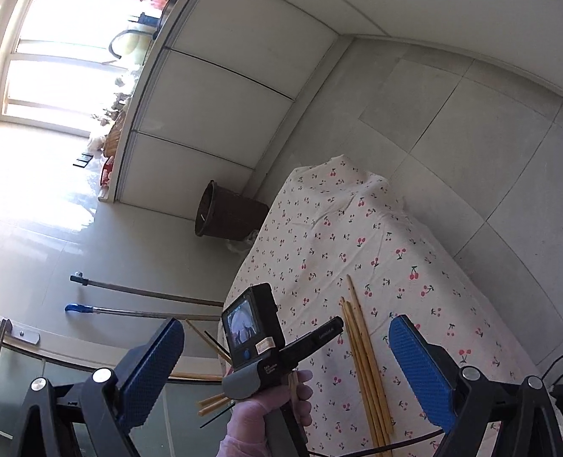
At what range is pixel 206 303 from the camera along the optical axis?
0.94 metres

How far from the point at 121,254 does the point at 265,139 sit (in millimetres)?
850

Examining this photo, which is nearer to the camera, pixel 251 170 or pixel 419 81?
pixel 419 81

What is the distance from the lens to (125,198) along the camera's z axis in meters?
1.20

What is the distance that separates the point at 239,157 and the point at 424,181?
0.90 m

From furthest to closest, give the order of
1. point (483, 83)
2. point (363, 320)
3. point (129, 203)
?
point (129, 203), point (483, 83), point (363, 320)

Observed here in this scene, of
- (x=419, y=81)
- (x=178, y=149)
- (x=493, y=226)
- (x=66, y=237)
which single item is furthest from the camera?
(x=178, y=149)

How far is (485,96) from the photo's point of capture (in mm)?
441

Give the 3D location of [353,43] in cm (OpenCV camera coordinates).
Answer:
(33.1, -89.2, 98.9)

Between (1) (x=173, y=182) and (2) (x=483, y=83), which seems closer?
(2) (x=483, y=83)

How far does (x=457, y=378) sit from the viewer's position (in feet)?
0.20

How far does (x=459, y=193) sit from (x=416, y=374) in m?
0.56

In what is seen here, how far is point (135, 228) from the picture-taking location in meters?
1.13

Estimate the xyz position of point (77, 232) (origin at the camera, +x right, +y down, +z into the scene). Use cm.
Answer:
(-91.2, -0.4, 91.2)

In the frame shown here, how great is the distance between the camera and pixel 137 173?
44.84 inches

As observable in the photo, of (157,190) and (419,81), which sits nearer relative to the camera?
(419,81)

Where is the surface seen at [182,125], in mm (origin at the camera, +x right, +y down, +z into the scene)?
(-444, -472, 1061)

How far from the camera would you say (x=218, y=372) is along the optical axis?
696 millimetres

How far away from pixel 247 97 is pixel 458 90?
855mm

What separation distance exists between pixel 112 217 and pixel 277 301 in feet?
3.38

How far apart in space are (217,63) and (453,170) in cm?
96.9

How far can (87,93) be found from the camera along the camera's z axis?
1.27 meters

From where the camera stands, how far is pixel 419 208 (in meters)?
0.58
